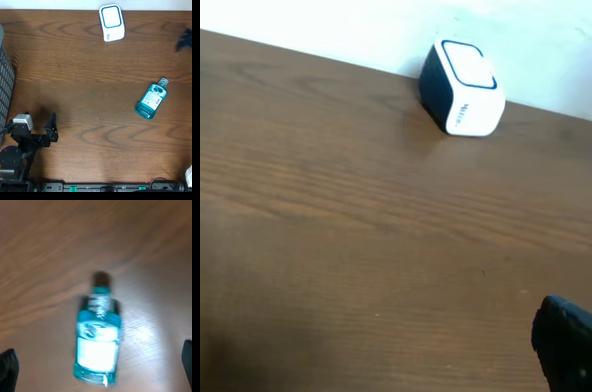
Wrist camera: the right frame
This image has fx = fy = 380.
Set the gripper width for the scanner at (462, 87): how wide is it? 4.7 inches
